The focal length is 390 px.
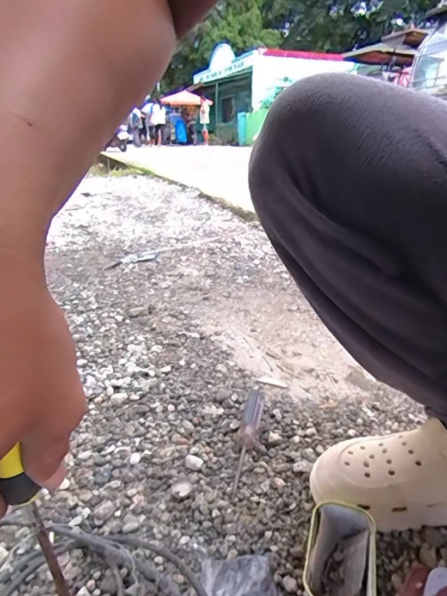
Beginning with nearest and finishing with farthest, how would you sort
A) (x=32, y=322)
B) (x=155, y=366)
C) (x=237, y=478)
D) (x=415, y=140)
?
(x=32, y=322)
(x=415, y=140)
(x=237, y=478)
(x=155, y=366)

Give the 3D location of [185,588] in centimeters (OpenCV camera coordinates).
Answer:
(-3.9, 29.7, 37.6)

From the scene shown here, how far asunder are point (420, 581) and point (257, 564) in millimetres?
155

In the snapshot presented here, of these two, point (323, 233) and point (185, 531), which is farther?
point (185, 531)

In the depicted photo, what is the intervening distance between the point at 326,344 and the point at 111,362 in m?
0.461

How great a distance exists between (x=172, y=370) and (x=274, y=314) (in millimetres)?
342

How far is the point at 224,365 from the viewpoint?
2.494 ft

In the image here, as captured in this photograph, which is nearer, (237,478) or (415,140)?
(415,140)

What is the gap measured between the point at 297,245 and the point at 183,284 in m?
0.812

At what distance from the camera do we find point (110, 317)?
0.937m

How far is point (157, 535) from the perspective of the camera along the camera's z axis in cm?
43.2

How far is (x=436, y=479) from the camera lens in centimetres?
40.7

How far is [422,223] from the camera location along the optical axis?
0.313 meters

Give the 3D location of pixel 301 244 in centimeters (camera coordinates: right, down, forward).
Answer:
(6.9, -4.7, 35.6)

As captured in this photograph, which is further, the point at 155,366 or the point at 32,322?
the point at 155,366

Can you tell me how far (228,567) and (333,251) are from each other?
0.327 m

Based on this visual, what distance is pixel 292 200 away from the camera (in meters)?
0.341

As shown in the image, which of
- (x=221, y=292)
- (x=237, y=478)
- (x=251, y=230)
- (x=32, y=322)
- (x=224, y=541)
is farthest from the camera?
(x=251, y=230)

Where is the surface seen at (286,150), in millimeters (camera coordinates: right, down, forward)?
(52, -123, 336)

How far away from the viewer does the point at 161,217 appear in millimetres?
1999

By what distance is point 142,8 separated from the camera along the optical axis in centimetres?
22.8

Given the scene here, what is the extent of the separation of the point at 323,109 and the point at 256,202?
9.4 cm

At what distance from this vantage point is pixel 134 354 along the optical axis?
0.789 meters
